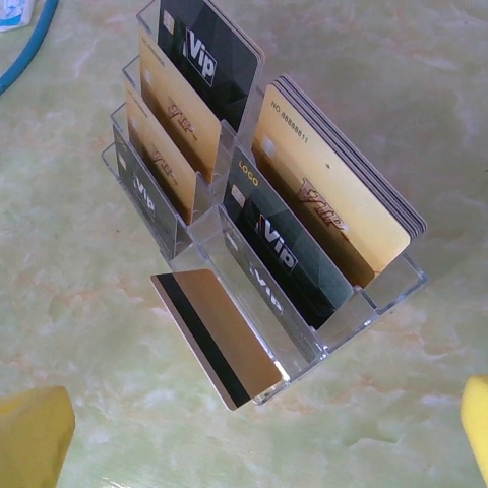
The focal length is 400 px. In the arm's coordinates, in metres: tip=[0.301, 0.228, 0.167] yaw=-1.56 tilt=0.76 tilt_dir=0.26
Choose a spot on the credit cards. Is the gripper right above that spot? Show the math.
Credit cards: at (326, 193)
Going straight down, the gripper lands at: (325, 378)
Offset right in the image ≈ 0.015 m
Offset up in the image ≈ 0.074 m
Image right, in the arm's axes = (cos(yaw), sin(yaw)) = (cos(-1.56), sin(-1.56)) = (0.011, -1.000)
Image up, in the arm's axes = (-sin(yaw), cos(yaw)) = (1.000, 0.011)
Move = offset right * image right + offset up * image up = 0.015 * (0.011, -1.000) + 0.074 * (1.000, 0.011) = (0.074, -0.014) m
Goal = tip + move = (0.301, 0.228) + (0.074, -0.014) = (0.375, 0.214) m
Distance to move = sqrt(0.074^2 + (-0.014)^2) = 0.075 m
Lined up (within 0.02 m)? 0.075 >= 0.02, so no
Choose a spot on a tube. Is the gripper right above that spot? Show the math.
Tube: at (6, 81)
Going straight down, the gripper lands at: (325, 378)
Offset right in the image ≈ -0.264 m
Offset up in the image ≈ 0.256 m
Image right, in the arm's axes = (cos(yaw), sin(yaw)) = (cos(-1.56), sin(-1.56)) = (0.011, -1.000)
Image up, in the arm's axes = (-sin(yaw), cos(yaw)) = (1.000, 0.011)
Move = offset right * image right + offset up * image up = -0.264 * (0.011, -1.000) + 0.256 * (1.000, 0.011) = (0.253, 0.267) m
Goal = tip + move = (0.301, 0.228) + (0.253, 0.267) = (0.554, 0.495) m
Distance to move = sqrt(0.253^2 + 0.267^2) = 0.368 m
Lined up (within 0.02 m)? 0.368 >= 0.02, so no
